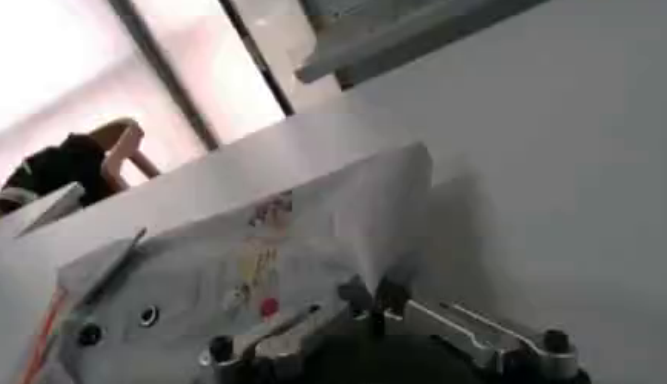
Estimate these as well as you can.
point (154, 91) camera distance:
200.6 cm
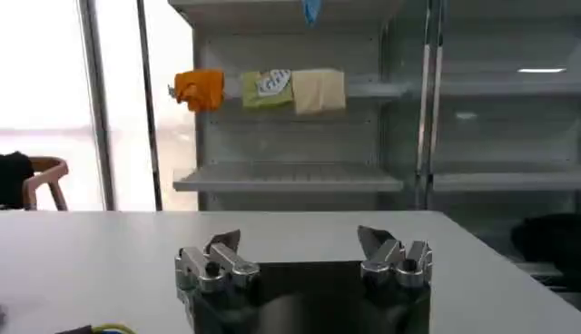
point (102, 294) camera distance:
35.6 cm
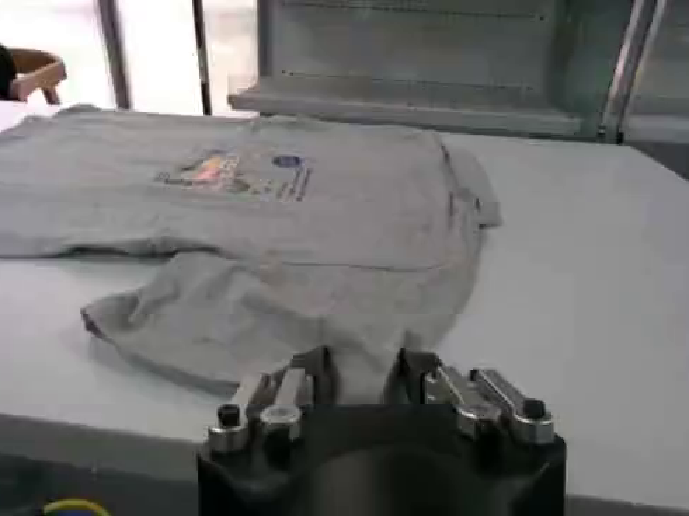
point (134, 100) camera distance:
195.2 cm
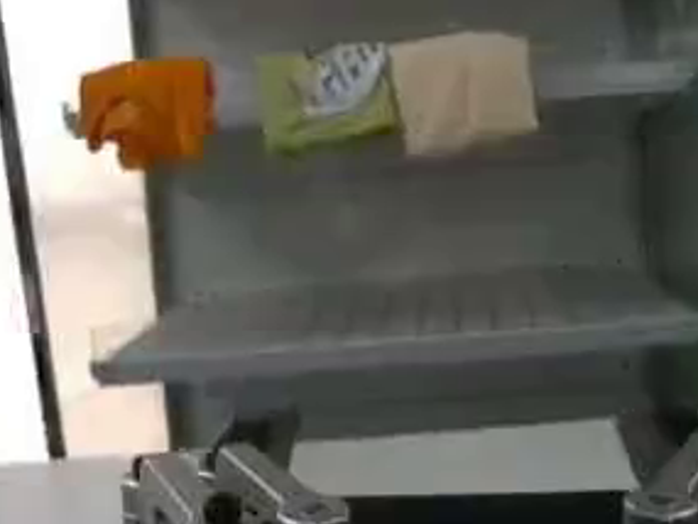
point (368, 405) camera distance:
156.0 cm
